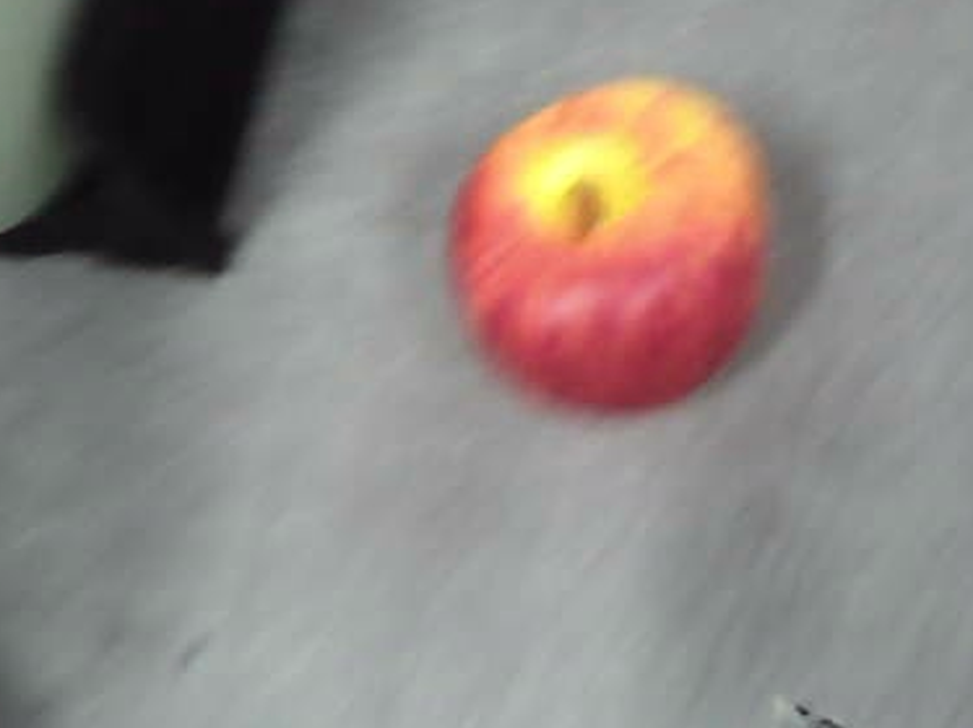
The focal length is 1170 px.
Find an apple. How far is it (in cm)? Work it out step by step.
Position in the image: (610, 232)
Endpoints: (608, 84), (608, 409)
Span in the image = 409 - 84 = 325 px
Physical span ≈ 7.4 cm
Distance = focal length × physical span / span in the image = 1170 × 7.4 / 325 = 26.6 cm
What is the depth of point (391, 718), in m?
0.298
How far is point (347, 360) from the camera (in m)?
0.333
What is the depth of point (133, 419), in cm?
34.6
